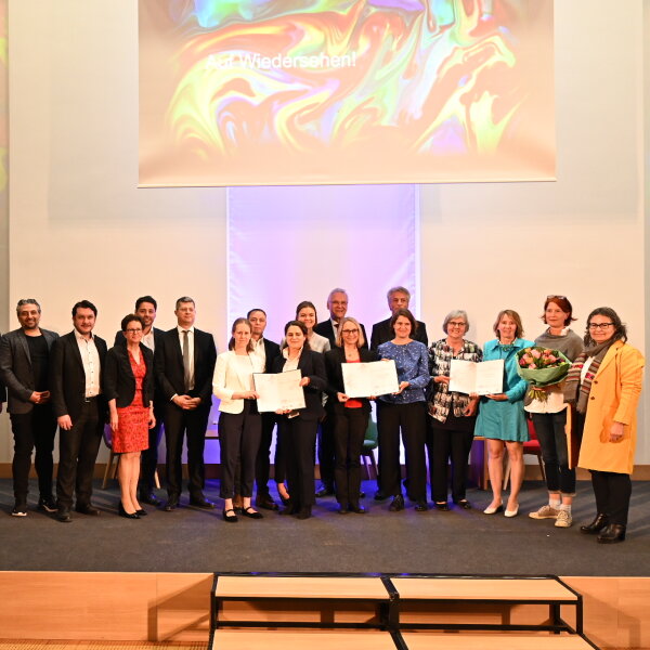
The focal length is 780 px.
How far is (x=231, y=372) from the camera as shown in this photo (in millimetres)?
5340

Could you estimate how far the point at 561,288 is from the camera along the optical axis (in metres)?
6.93

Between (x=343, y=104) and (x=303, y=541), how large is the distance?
3346 mm

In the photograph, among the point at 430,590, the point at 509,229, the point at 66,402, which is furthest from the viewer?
the point at 509,229

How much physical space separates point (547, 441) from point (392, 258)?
2.49m

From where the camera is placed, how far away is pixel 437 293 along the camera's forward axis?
22.9ft

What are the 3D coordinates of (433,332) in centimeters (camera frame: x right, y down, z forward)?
(98, 6, 697)

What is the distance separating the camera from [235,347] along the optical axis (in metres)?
5.40

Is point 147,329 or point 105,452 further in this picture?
point 105,452

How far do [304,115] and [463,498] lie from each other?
3.18m

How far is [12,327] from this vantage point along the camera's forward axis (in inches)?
273

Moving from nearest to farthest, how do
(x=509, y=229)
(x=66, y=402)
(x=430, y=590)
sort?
(x=430, y=590)
(x=66, y=402)
(x=509, y=229)

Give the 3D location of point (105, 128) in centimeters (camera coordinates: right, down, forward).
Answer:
(-198, -178, 701)

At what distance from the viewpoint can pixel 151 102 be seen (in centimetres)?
616

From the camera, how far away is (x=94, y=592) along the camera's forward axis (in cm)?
396

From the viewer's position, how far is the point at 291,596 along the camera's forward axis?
3678 millimetres

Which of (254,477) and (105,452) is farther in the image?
(105,452)

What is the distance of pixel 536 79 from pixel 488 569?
3758 mm

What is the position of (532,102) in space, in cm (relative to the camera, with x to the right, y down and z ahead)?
(161, -172, 601)

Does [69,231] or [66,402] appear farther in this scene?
[69,231]

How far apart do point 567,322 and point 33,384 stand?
3.74 m

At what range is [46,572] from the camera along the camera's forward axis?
3.98 m

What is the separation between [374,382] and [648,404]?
2974mm
